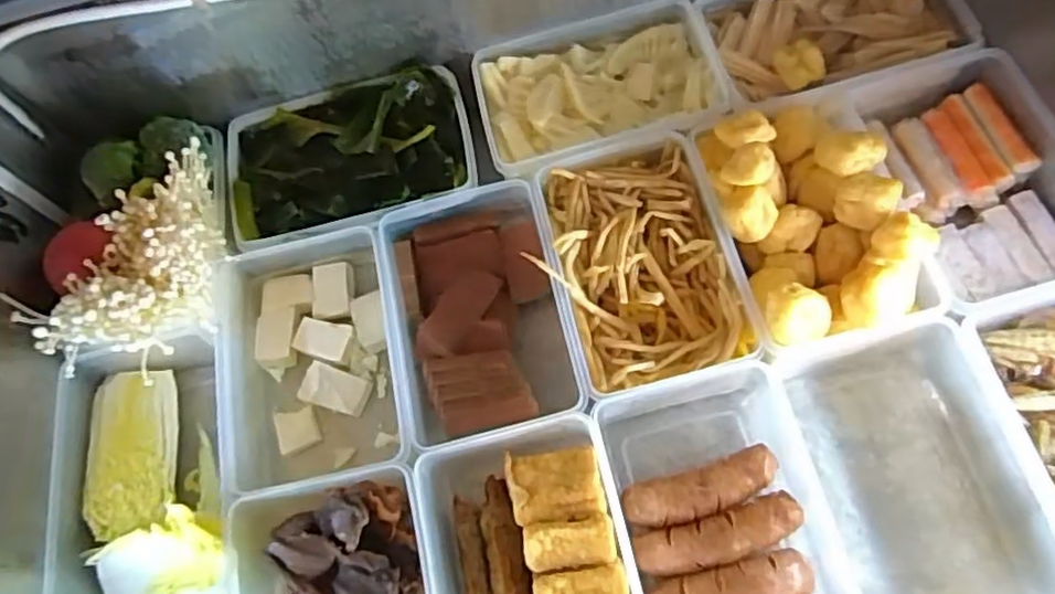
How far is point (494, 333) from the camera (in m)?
0.507
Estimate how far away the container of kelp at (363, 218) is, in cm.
58.6
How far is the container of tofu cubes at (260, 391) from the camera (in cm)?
54.0
